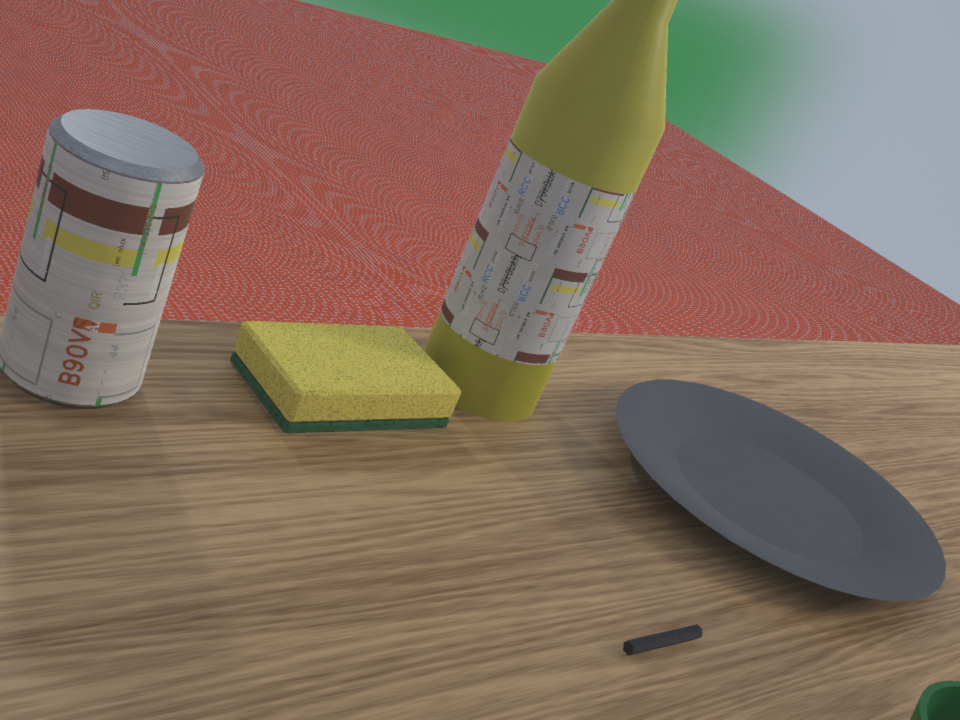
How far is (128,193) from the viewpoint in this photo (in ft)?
1.544

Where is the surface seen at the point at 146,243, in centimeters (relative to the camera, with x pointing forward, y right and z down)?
(48.7, -14.2, -5.0)

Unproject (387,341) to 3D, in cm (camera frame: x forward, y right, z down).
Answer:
(64.3, -5.2, -1.0)

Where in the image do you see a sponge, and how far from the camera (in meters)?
[342, 377], 0.586 meters

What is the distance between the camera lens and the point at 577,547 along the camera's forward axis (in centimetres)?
57.9

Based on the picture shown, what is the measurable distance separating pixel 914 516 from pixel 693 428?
0.151 meters

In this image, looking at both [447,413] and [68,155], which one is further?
[447,413]

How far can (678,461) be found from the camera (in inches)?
27.63

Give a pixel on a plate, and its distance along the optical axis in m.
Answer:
[781,490], 0.722 m

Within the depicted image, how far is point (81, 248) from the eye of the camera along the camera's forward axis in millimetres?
479

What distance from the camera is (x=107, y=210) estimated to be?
0.472 m

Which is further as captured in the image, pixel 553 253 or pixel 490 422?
pixel 490 422

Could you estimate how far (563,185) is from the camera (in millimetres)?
603

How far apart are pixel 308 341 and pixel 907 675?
35.8 centimetres

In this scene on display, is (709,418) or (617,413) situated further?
(709,418)

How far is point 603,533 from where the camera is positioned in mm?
601

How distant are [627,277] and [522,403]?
9.846ft

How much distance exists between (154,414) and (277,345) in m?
0.078

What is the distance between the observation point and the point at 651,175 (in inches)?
197.34
